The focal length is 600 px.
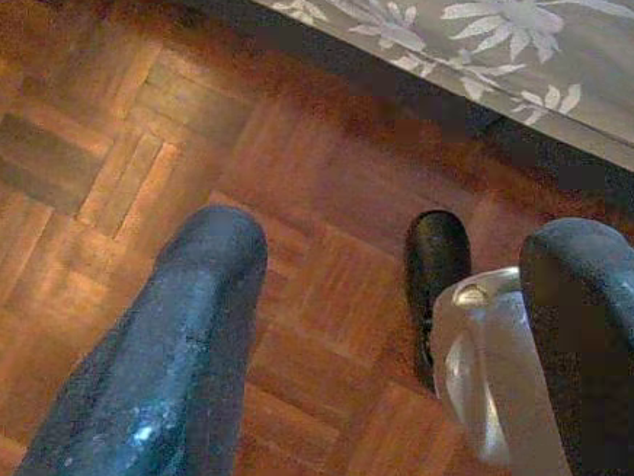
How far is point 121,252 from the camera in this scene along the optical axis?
2.293ft

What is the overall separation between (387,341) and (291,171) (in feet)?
0.74

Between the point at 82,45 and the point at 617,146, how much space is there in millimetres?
594

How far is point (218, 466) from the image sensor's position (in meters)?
0.07

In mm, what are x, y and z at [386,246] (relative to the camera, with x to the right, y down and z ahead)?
(80, 10, 678)

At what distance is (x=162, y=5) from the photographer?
684 millimetres

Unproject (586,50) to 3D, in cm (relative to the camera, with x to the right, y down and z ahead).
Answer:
(16.2, -11.3, 33.7)

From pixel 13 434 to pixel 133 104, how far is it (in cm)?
41.4

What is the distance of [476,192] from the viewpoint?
0.67 meters

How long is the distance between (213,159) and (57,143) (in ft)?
0.61

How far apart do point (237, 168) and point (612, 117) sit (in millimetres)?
421

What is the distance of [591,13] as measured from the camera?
30.7 cm

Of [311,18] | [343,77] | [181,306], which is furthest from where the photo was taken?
[343,77]

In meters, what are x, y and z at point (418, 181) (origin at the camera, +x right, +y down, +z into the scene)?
(0.116, -0.066, 0.672)

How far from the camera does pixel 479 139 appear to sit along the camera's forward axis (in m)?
0.66

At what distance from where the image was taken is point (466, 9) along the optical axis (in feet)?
1.17

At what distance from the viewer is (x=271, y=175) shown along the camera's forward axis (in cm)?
68.3

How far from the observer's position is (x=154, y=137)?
2.270 ft

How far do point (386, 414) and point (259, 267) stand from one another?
0.63m

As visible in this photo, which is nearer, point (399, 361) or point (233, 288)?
point (233, 288)

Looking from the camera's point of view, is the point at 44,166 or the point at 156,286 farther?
the point at 44,166

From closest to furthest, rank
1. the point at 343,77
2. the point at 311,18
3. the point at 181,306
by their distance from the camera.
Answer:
1. the point at 181,306
2. the point at 311,18
3. the point at 343,77
